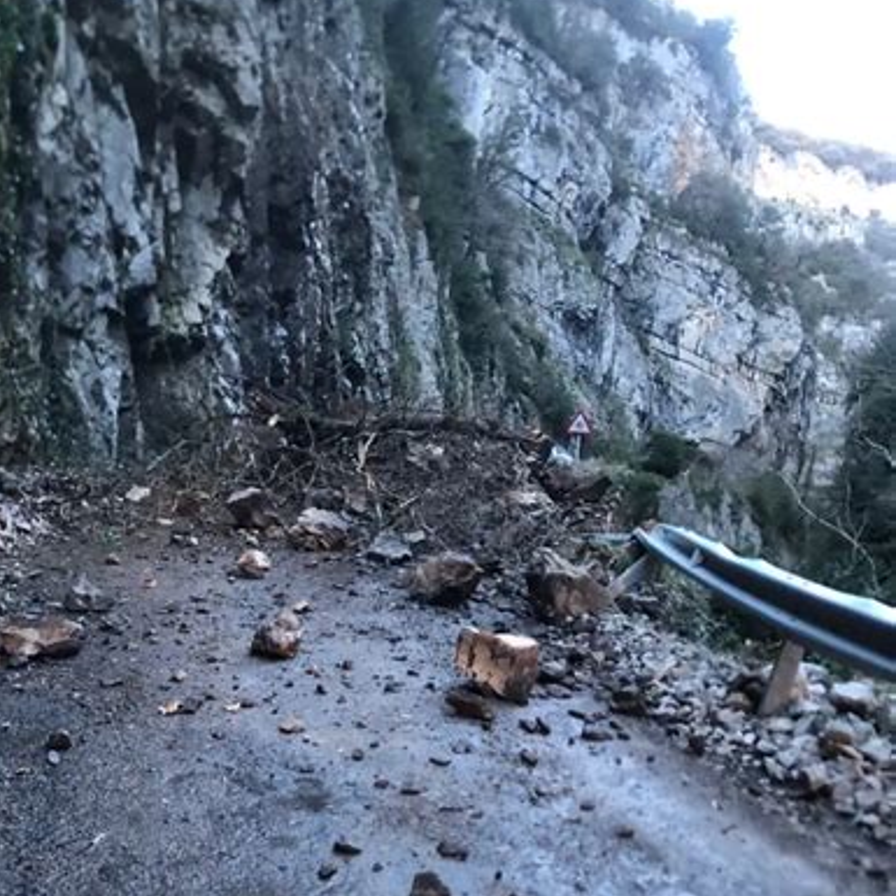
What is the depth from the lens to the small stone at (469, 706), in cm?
431.2
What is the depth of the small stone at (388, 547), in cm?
741.0
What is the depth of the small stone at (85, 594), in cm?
585.9
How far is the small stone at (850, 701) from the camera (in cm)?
405.1
